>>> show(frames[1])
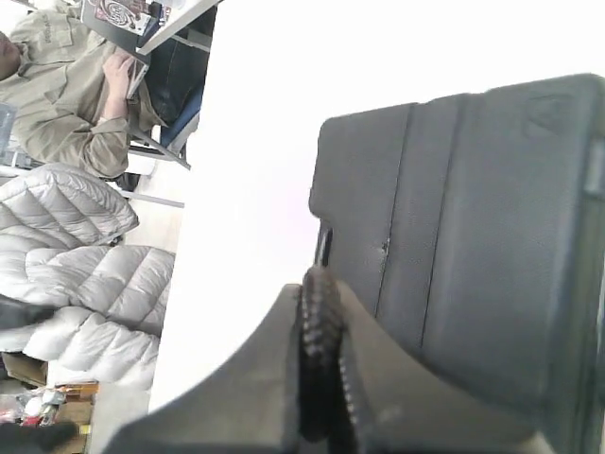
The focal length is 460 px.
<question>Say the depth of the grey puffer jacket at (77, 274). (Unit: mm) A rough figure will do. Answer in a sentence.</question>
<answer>In camera coordinates, the grey puffer jacket at (77, 274) has a depth of 838 mm.</answer>
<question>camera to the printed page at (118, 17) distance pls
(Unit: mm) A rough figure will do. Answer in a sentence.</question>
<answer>Along the camera's viewing axis, the printed page at (118, 17) is 1021 mm out.</answer>
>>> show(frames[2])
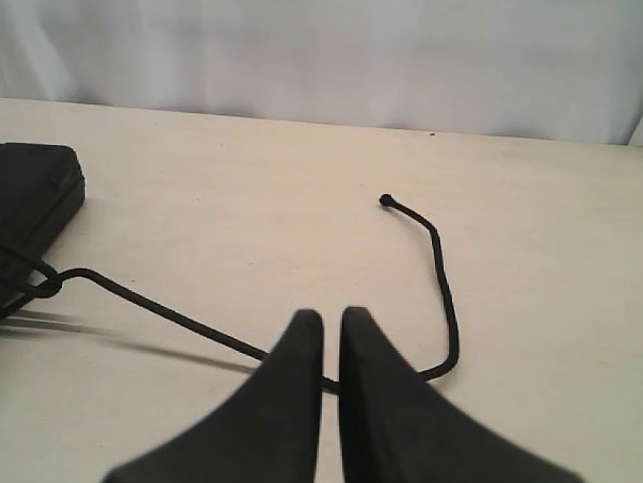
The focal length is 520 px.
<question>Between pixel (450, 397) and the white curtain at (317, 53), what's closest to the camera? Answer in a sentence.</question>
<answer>When pixel (450, 397) and the white curtain at (317, 53) are compared by distance to the camera, the closer is pixel (450, 397).</answer>
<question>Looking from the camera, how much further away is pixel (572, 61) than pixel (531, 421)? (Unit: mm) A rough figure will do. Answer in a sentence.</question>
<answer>Compared with pixel (531, 421), pixel (572, 61) is farther from the lens by 325 mm.</answer>
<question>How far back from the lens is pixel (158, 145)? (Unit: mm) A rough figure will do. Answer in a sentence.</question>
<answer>The range from the camera to pixel (158, 145) is 619 mm.</answer>
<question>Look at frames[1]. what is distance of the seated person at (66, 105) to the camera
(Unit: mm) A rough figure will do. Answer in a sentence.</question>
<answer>The distance between the lens and the seated person at (66, 105) is 1391 mm.</answer>
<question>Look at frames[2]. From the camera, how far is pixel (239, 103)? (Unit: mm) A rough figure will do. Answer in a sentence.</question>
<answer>The depth of pixel (239, 103) is 714 mm.</answer>
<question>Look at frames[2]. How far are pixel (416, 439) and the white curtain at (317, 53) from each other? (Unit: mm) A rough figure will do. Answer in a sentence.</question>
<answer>Between pixel (416, 439) and the white curtain at (317, 53), the distance is 656 mm.</answer>
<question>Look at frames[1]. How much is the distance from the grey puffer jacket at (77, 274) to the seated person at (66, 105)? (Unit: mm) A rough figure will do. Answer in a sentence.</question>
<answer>A string stretched from the grey puffer jacket at (77, 274) to the seated person at (66, 105) would measure 755 mm.</answer>
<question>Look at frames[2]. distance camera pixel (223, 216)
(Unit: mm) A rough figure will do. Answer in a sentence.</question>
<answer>Measured from the camera, pixel (223, 216) is 508 mm away.</answer>
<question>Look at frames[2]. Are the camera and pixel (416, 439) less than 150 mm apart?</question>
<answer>yep</answer>
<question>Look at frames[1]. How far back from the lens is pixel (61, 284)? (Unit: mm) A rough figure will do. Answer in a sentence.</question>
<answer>The distance from the camera to pixel (61, 284) is 805 mm.</answer>
